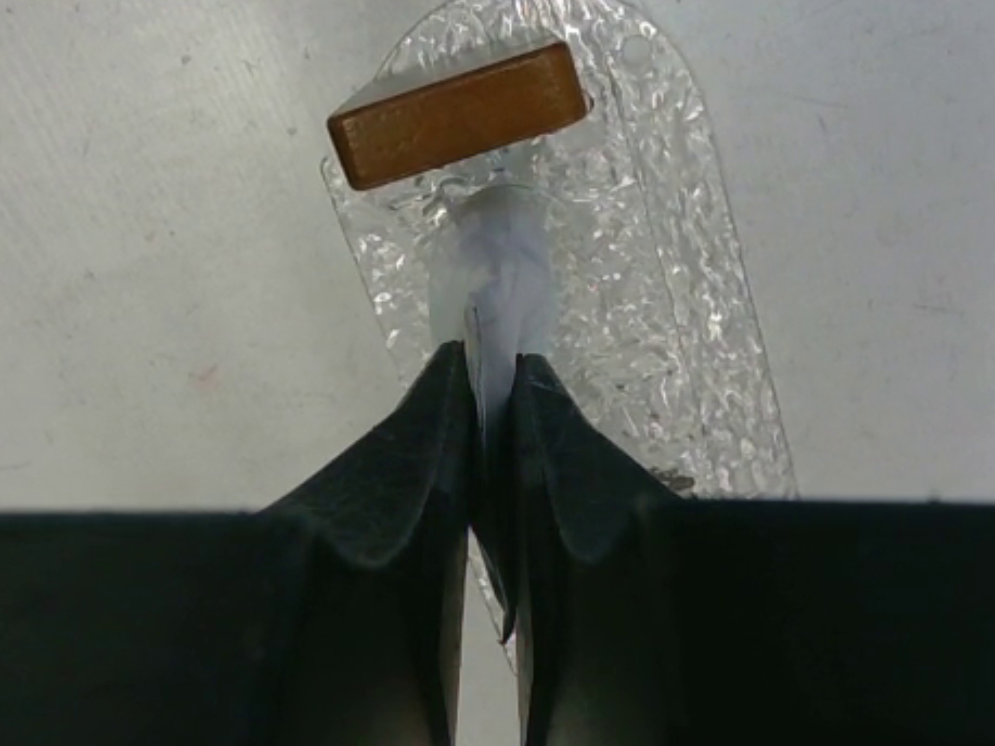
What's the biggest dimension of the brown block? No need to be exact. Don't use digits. six centimetres
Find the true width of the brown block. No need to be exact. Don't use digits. two centimetres
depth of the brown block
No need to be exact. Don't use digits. twenty centimetres
